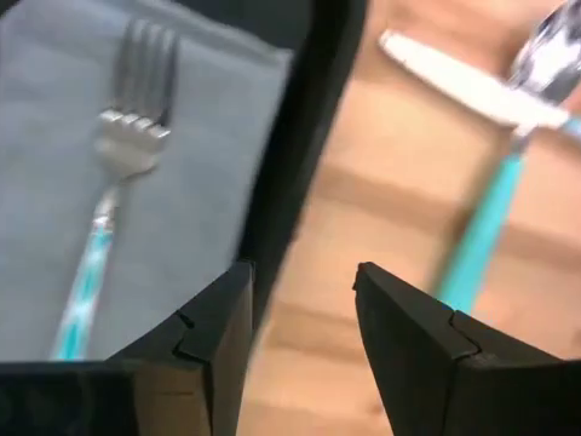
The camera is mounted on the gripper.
[request] I'd like the distance from the camera to the teal-handled fork near (x=132, y=121). (in centimeters) Return JSON.
[reply] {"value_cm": 17.5}
[request] depth from camera for the spot at (x=467, y=279)
(in centimeters) Return JSON.
[reply] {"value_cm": 21.0}
[request] What's the depth to the knife near (x=459, y=84)? (in centimeters) Return JSON.
[reply] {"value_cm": 20.9}
[request] Is the teal-handled spoon near (x=562, y=35) set back farther from the camera than the napkin near (x=23, y=182)? Return JSON.
[reply] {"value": true}
[request] How far is it from the teal-handled fork near (x=132, y=121) over to the teal-handled spoon near (x=562, y=35)? (in centimeters) Return JSON.
[reply] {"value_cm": 21.3}
[request] Give me the direct distance from the spot at (x=380, y=72) to the napkin near (x=23, y=182). (in centimeters) Return JSON.
[reply] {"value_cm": 17.7}
